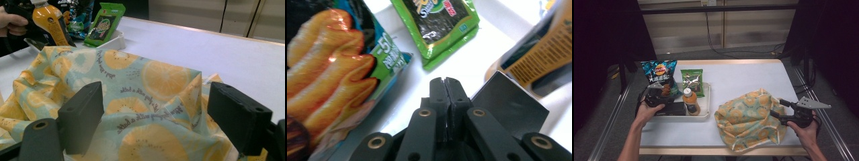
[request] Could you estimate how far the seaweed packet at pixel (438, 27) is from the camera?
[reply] 17.7 cm from the camera.
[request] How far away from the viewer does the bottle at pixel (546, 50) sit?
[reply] That's 10.2 cm.
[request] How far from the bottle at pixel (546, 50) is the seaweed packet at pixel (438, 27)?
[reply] It comes to 11.2 cm.
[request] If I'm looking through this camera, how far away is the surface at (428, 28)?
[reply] Around 17.1 cm.
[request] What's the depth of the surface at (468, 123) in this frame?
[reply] 7.0 cm from the camera.
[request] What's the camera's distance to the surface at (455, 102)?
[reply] Estimated at 8.0 cm.
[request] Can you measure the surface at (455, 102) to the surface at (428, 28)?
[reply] It's about 11.8 cm.
